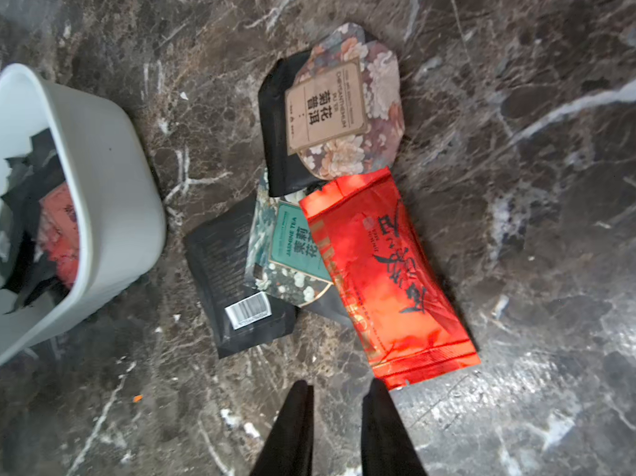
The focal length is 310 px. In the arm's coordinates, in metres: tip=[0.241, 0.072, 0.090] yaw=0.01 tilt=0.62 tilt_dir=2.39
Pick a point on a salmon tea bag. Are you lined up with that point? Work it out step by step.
Salmon tea bag: at (414, 337)
Spot straight below the gripper: (399, 313)
Offset right in the picture ≈ 0.007 m
Offset up in the picture ≈ -0.011 m
Picture right, in the arm's axes = (cos(yaw), sin(yaw)) = (cos(0.01), sin(0.01)) = (1.000, 0.010)
Picture up, in the arm's axes = (-sin(yaw), cos(yaw)) = (-0.010, 1.000)
Move = offset right × picture right + offset up × picture up = 0.007 × (1.000, 0.010) + (-0.011) × (-0.010, 1.000) = (0.007, -0.011) m
Target = tip + move = (0.241, 0.072) + (0.007, -0.011) = (0.248, 0.061) m
Distance to move = √(0.007² + (-0.011)²) = 0.013 m
Lined up (within 0.02 m)? 0.013 < 0.02, so yes
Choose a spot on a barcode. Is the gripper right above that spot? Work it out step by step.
Barcode: at (249, 310)
Spot straight below the gripper: (399, 313)
Offset right in the picture ≈ -0.107 m
Offset up in the picture ≈ -0.019 m
Picture right, in the arm's axes = (cos(yaw), sin(yaw)) = (cos(0.01), sin(0.01)) = (1.000, 0.010)
Picture up, in the arm's axes = (-sin(yaw), cos(yaw)) = (-0.010, 1.000)
Move = offset right × picture right + offset up × picture up = -0.107 × (1.000, 0.010) + (-0.019) × (-0.010, 1.000) = (-0.107, -0.020) m
Target = tip + move = (0.241, 0.072) + (-0.107, -0.020) = (0.134, 0.052) m
Distance to move = √((-0.107)² + (-0.020)²) = 0.109 m
Lined up (within 0.02 m)? 0.109 ≥ 0.02, so no
